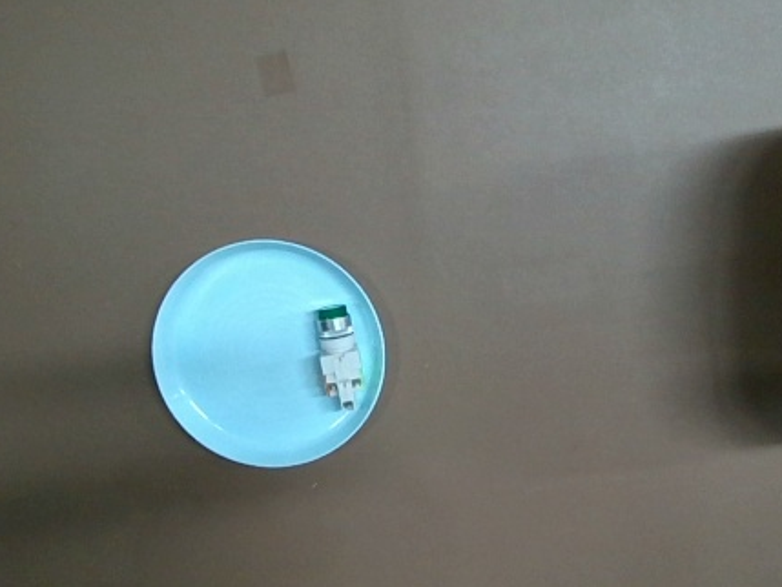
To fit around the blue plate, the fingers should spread 19 cm.
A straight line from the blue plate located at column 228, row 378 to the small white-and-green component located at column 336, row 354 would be 10 cm long.
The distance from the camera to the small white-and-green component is 54 cm.
